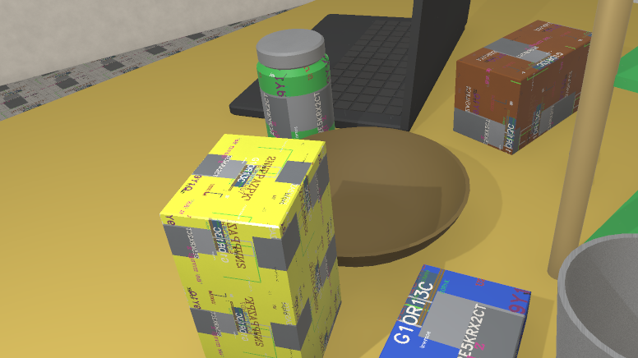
Range to the bowl at <390, 192>?
Answer: About 48.7cm.
In this picture, how far from the camera is the spot at pixel <432, 307>?
Answer: About 35.0cm.
distance camera the jar at <295, 84>
Answer: About 47.7cm.
Is the distance from the camera to the spot at pixel <471, 97> smaller than the distance from the camera to the box at <258, 259>? True or false?
Answer: False.
depth of the laptop at <383, 57>
Answer: About 70.4cm.
Does the spot at pixel <627, 241> lie beyond 51cm of the camera? True or false?
Answer: False.
